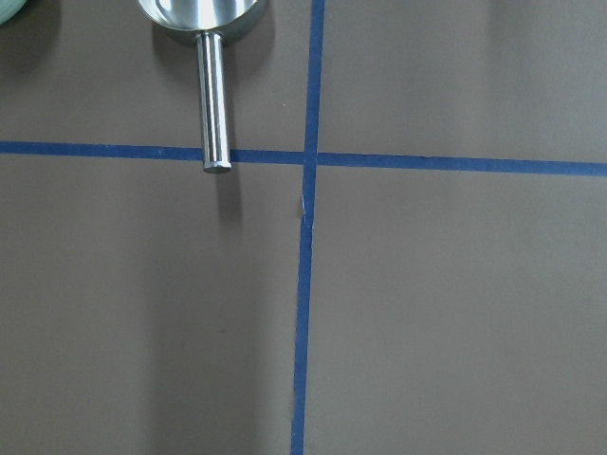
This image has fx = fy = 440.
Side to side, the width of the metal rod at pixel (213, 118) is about 1.7 centimetres.
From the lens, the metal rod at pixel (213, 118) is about 29.2 centimetres away.
